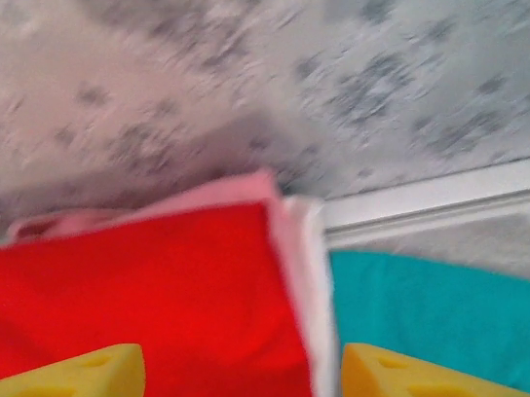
Operator: Which way is the soft teal cloth t-shirt seen at (469, 320) from the fingertips, left or right, and how far? Reply in plain English.
Robot: The lateral shift required before the jaws line up with the soft teal cloth t-shirt seen at (469, 320) is 131mm to the right.
Operator: Does the TCP fall short of the soft teal cloth t-shirt seen at (469, 320) after 200mm along its heading?
Robot: No.
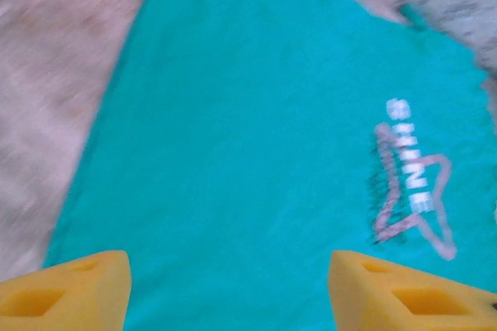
Operator: Which way is the soft teal cloth t-shirt seen at (280, 127) from the fingertips, left or right, and how far? Reply in plain English.
Robot: The lateral shift required before the jaws line up with the soft teal cloth t-shirt seen at (280, 127) is 50mm to the right.
Operator: Does the TCP fall short of the soft teal cloth t-shirt seen at (280, 127) after 500mm along its heading?
Robot: No.
